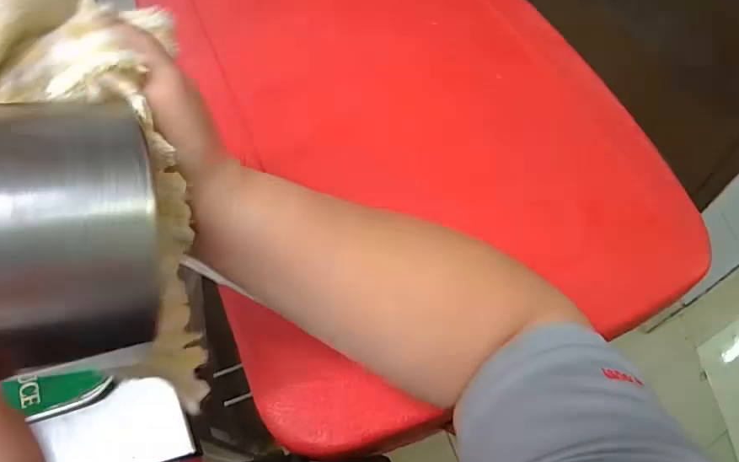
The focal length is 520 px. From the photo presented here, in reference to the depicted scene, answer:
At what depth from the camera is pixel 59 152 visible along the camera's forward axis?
0.161 metres

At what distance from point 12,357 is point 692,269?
1.725 feet

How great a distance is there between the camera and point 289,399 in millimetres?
358

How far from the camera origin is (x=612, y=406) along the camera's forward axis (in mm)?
220

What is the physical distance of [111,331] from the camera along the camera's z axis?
182 millimetres

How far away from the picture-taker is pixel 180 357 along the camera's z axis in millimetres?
283

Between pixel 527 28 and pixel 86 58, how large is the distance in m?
0.523

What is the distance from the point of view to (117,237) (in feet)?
0.557

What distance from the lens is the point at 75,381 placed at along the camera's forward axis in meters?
0.497

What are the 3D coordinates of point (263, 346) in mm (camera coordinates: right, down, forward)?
(-79, 86, 376)

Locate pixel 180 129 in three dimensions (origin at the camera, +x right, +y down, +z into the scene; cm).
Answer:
(-8.2, -4.7, 21.7)

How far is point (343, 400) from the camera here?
360 mm

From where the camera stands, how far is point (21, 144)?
15.5 centimetres

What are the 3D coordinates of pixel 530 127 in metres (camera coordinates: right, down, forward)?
(0.159, -0.102, 0.484)
